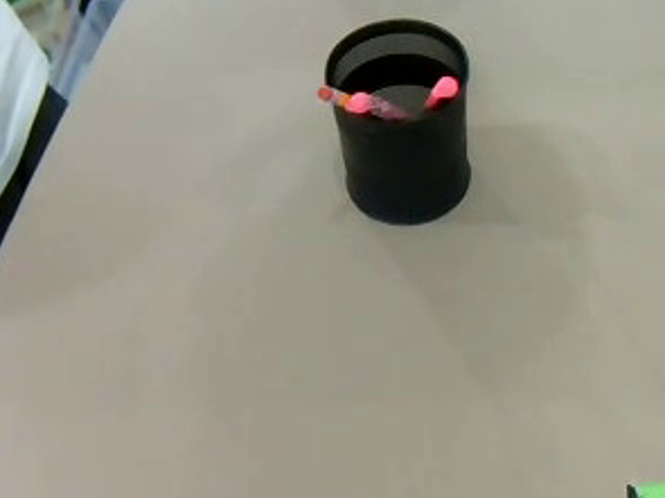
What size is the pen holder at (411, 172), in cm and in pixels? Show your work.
True span: about 12.4 cm
Opposite edges: (395, 21), (399, 221)
Span in the image = sqrt((399 - 395)^2 + (221 - 21)^2) = 200 px
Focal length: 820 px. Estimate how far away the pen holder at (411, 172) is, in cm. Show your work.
Depth = focal length * true span / span in the image = 820 * 12.4 / 200 = 50.8 cm
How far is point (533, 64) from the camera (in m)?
0.579
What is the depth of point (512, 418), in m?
0.452
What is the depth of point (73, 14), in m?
1.828
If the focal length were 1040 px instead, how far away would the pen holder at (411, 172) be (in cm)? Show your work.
Depth = focal length * true span / span in the image = 1040 * 12.4 / 200 = 64.5 cm
